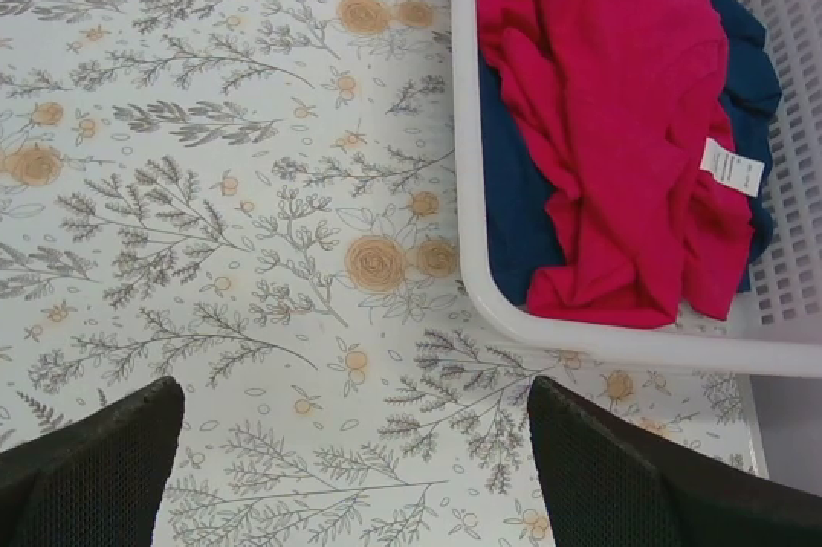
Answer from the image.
How far forward, along the gripper's axis, is the white perforated plastic basket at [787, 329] from the tips of the jaws, in cm? Round it.
Answer: roughly 15 centimetres
find the forward offset of the small white label from the fingertips along the approach axis
[cm] Round it.
Answer: roughly 22 centimetres
Give the horizontal offset in the image from the fingertips to the white perforated plastic basket. [cm] Round it.
Answer: 27 centimetres right
Is the small white label located on the left relative to the gripper in this image?
Answer: no
